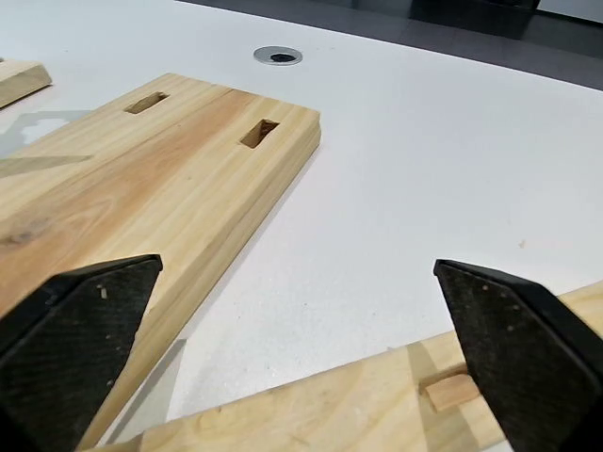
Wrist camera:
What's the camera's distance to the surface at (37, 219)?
About 13.4 centimeters
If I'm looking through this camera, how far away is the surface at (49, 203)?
About 14.0 centimeters
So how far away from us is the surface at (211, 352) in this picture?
About 12.6 centimeters
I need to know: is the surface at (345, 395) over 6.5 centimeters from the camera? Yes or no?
Yes
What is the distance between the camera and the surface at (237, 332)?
About 13.2 centimeters
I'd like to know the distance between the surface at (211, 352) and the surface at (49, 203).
About 10.9 centimeters
